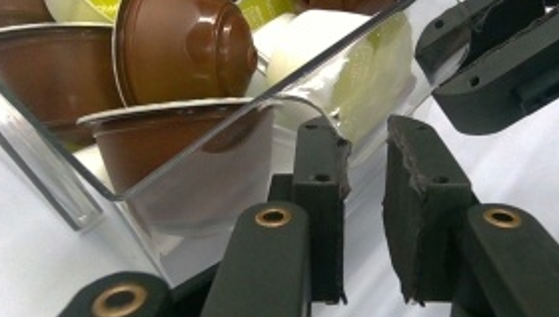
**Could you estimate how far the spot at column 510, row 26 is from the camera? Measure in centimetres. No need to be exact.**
13 cm.

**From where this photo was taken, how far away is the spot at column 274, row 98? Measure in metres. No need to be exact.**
0.10 m.

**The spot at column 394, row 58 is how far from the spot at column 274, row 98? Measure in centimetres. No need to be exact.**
5 cm.

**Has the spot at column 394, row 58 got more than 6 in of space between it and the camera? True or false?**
False.

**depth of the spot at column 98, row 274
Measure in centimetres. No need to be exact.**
18 cm.

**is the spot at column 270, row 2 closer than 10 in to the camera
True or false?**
True.

